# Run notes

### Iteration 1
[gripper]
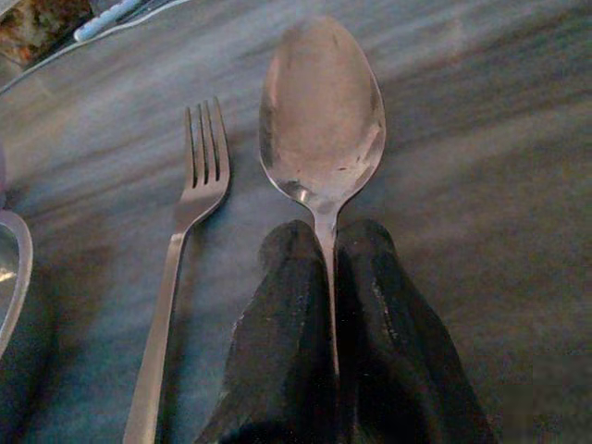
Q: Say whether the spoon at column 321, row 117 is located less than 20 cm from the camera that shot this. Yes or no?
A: Yes

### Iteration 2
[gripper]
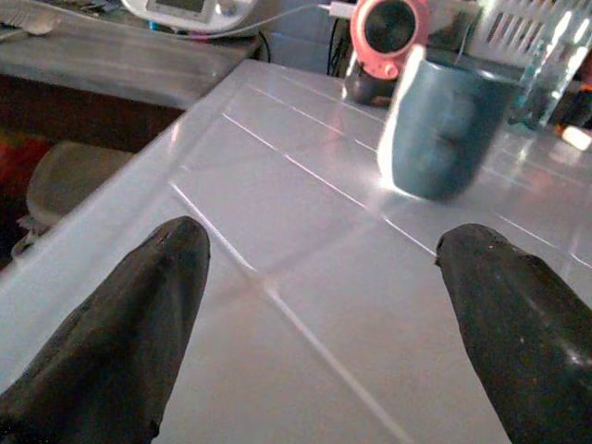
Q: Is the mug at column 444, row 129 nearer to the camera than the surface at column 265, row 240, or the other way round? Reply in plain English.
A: The surface at column 265, row 240, by the look of it.
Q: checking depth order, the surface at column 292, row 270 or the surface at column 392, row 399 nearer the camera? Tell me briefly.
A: The surface at column 392, row 399, it seems.
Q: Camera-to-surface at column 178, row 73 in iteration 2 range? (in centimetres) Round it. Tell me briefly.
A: 52 cm from the camera.
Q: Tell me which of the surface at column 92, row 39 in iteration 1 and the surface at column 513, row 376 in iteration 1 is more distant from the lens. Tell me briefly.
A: Farther: the surface at column 92, row 39 in iteration 1
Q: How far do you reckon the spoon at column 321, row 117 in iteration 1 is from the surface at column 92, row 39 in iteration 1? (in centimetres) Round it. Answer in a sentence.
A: They're about 35 cm apart.
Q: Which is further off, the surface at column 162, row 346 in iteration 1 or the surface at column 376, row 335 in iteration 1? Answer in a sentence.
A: The surface at column 162, row 346 in iteration 1 sits farther back.
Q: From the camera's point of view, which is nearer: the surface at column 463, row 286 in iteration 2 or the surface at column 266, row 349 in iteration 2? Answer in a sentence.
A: The surface at column 463, row 286 in iteration 2 is closest.
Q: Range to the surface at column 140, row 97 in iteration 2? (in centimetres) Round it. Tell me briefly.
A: 42 cm, roughly.
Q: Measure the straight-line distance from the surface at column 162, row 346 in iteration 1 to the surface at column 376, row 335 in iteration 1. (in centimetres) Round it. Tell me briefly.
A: Somewhere around 7 cm.
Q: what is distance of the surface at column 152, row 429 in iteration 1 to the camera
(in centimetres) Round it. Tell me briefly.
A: 9 cm, roughly.
